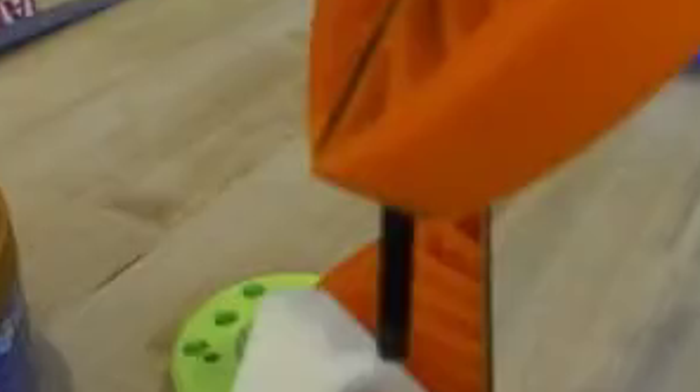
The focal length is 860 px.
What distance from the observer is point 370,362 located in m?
0.12

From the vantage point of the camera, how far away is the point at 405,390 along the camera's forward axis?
11.3 cm

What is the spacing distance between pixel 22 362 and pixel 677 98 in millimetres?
426

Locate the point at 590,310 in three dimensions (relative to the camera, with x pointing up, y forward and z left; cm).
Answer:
(-5.5, 40.0, -11.4)

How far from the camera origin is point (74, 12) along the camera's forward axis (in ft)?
2.13

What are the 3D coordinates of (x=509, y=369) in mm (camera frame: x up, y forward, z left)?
(-76, 373, -70)

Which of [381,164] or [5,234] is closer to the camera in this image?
[381,164]

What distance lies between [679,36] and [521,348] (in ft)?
1.04

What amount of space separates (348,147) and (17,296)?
0.25 metres

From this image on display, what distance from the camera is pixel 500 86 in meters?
0.08

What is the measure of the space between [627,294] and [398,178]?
34.1 centimetres

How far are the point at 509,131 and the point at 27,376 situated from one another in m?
0.28

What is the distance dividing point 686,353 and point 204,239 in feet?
0.80

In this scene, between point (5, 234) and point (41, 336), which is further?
point (41, 336)

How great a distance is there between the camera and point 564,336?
0.39m

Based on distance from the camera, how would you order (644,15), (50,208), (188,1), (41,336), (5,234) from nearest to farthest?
(644,15), (5,234), (41,336), (50,208), (188,1)

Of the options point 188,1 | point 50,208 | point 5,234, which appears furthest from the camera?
point 188,1

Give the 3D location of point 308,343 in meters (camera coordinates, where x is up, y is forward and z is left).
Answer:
(-0.021, 0.123, 0.005)

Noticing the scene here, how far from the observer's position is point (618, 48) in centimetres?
8.1

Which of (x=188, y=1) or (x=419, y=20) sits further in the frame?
(x=188, y=1)

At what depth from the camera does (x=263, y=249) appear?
44.3 centimetres

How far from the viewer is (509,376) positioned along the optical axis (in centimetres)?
36.9

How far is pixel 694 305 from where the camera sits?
0.40 metres
